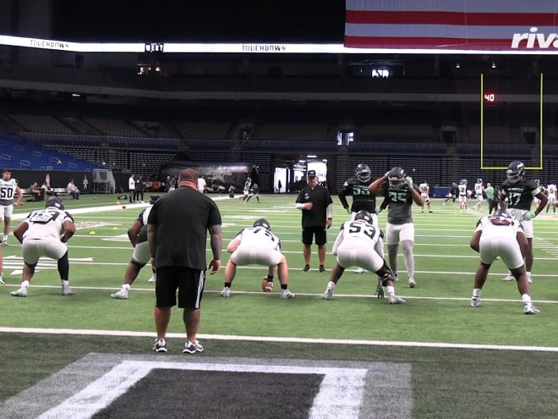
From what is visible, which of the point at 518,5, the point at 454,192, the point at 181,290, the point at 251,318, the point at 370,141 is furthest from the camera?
the point at 370,141

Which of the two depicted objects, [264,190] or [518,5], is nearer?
[518,5]

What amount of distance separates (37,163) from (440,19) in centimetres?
2905

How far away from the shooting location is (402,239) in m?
9.43

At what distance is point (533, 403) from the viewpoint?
14.1ft

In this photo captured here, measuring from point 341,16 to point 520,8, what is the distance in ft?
101

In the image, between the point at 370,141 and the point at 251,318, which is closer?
the point at 251,318

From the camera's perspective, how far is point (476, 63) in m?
54.1

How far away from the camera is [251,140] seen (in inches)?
2158

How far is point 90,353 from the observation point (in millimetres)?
5582

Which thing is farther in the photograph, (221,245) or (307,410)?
(221,245)

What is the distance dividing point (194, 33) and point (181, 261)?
52.4m

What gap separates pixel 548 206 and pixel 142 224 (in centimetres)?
2620

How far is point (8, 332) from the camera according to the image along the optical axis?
6363 millimetres

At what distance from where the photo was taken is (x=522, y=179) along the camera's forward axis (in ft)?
32.4

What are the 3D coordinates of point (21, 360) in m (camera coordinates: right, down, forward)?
(-2.10, 1.23, 5.30)

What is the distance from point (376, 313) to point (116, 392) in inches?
149

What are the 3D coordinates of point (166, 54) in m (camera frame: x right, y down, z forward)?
(-9.90, -13.57, 57.09)

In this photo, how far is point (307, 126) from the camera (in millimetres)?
56156

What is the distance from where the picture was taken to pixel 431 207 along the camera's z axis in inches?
1325

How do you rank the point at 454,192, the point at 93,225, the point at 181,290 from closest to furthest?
1. the point at 181,290
2. the point at 93,225
3. the point at 454,192

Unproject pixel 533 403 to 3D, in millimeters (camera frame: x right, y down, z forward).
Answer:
(1680, 1276, 4289)

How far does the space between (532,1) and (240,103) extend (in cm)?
3591
